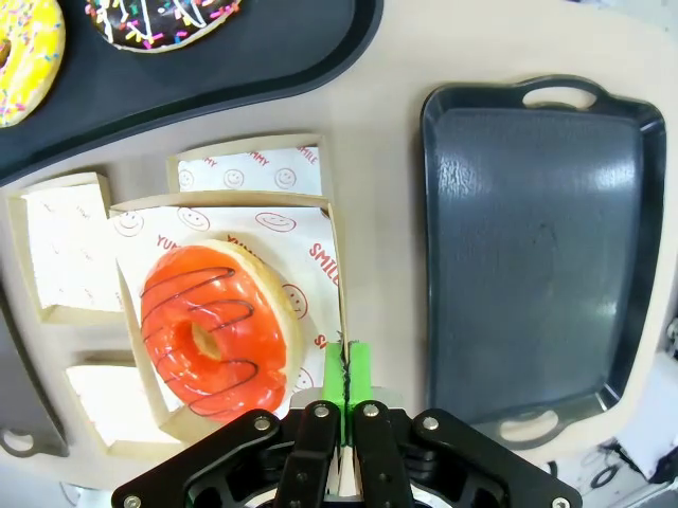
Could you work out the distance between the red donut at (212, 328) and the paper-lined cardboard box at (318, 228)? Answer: 6.1 cm
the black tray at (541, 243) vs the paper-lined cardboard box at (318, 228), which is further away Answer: the black tray
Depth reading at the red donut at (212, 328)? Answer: 15.3 cm
